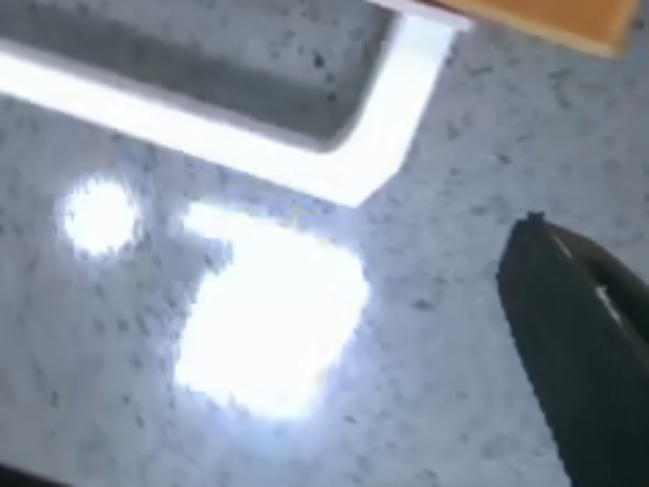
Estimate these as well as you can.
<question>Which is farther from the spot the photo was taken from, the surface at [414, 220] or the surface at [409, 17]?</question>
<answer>surface at [414, 220]</answer>
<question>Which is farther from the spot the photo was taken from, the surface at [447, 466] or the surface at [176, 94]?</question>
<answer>surface at [447, 466]</answer>
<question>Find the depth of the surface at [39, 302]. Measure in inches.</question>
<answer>11.5</answer>
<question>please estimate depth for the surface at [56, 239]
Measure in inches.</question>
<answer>11.3</answer>
